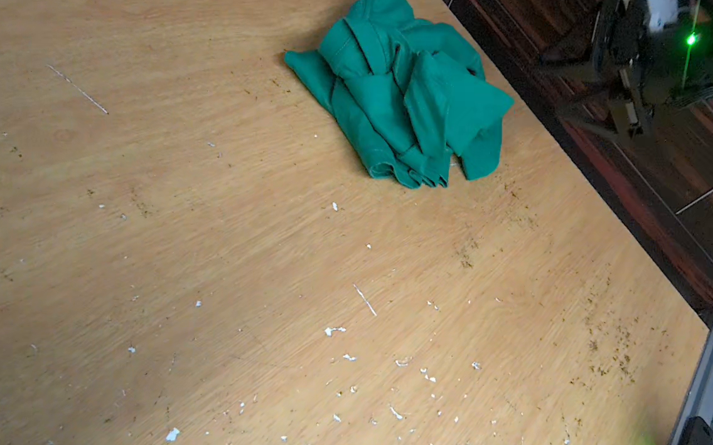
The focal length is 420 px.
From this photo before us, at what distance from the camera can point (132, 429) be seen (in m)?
0.262

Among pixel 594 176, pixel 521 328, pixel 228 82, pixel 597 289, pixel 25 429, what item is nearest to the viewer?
pixel 25 429

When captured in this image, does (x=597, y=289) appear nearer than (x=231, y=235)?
No

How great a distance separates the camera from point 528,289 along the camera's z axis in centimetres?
43.0

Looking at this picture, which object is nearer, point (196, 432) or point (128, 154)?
point (196, 432)

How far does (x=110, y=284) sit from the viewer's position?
302 mm

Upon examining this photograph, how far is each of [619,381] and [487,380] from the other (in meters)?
0.181

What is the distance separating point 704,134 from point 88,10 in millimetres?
669

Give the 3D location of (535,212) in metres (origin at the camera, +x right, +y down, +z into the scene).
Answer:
(0.223, -0.012, 0.500)

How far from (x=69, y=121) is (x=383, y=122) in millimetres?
247

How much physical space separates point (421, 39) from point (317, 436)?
392mm

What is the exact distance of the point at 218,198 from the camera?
1.188 feet

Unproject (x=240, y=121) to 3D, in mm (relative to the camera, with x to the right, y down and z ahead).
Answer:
(-99, -81, 411)

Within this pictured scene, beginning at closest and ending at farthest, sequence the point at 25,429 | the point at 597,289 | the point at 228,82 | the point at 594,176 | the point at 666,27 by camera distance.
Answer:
the point at 25,429 < the point at 666,27 < the point at 228,82 < the point at 597,289 < the point at 594,176

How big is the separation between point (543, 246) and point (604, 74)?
188 millimetres

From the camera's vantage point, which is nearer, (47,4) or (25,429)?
(25,429)

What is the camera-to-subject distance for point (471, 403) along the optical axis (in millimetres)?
339

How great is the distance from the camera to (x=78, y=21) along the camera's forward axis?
0.407m

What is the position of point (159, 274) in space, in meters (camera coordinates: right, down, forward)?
(-0.133, 0.036, 0.315)

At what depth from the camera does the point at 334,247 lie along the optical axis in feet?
1.229

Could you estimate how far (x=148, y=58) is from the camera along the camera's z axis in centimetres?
41.2

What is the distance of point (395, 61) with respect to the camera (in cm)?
45.1

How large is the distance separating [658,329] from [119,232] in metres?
0.579
